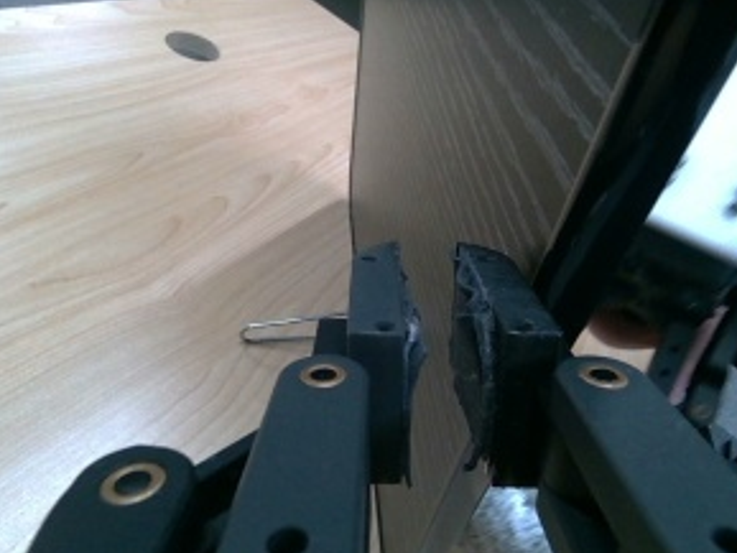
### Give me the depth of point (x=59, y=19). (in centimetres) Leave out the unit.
45.7

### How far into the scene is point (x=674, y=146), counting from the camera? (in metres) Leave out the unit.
0.067

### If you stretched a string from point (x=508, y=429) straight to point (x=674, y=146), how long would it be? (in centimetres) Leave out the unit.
4.5

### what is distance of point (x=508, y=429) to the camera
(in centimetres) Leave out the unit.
8.3

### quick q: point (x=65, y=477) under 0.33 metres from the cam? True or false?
true

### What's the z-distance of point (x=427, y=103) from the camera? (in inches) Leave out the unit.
7.4

